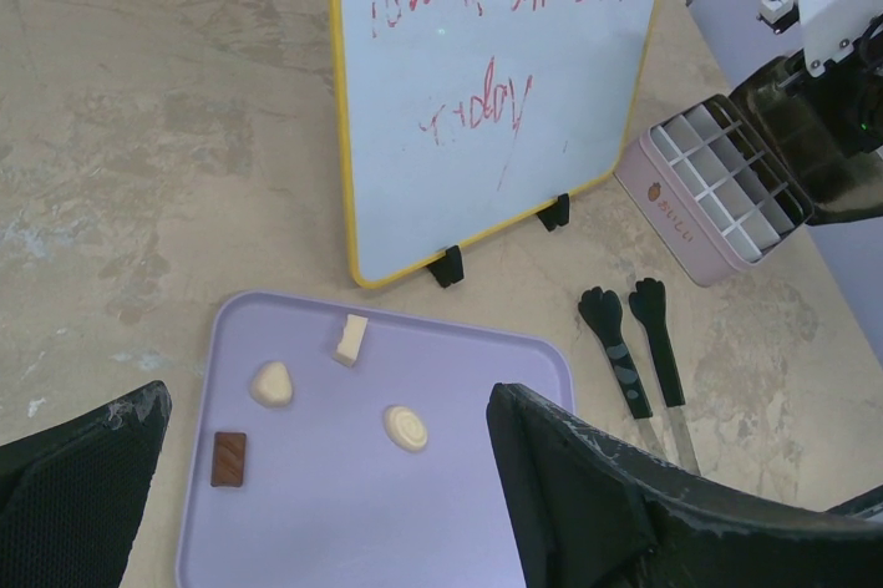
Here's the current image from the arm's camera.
To slide the brown bar toward the centre of the photo, which side of it should you push on, left or right?
left

Would a sideways shift to the camera's left take the gripper toward or away from the brown bar?
toward

